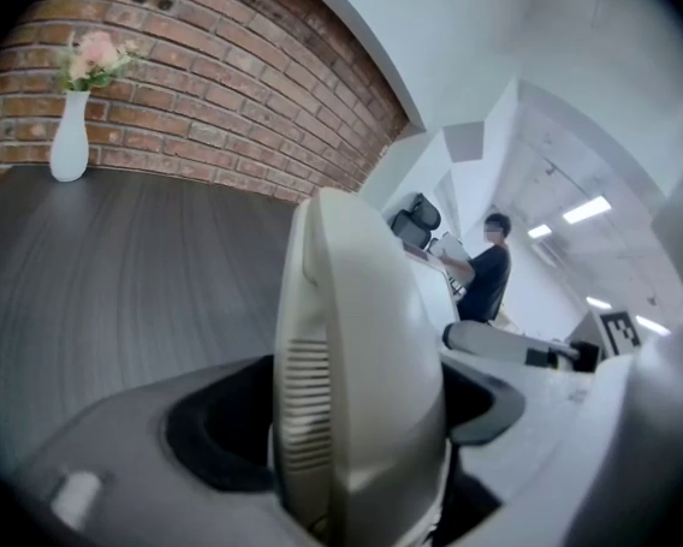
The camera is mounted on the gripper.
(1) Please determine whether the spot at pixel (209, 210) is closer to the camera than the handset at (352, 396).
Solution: No
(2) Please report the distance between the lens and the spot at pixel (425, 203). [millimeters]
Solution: Approximately 991 mm
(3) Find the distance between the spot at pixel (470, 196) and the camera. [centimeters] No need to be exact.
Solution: Approximately 188 cm
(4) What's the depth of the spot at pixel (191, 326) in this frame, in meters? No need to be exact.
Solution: Approximately 0.20 m
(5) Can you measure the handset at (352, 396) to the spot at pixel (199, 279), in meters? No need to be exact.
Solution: Approximately 0.32 m
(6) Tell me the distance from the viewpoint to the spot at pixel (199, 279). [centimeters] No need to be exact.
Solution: Approximately 26 cm
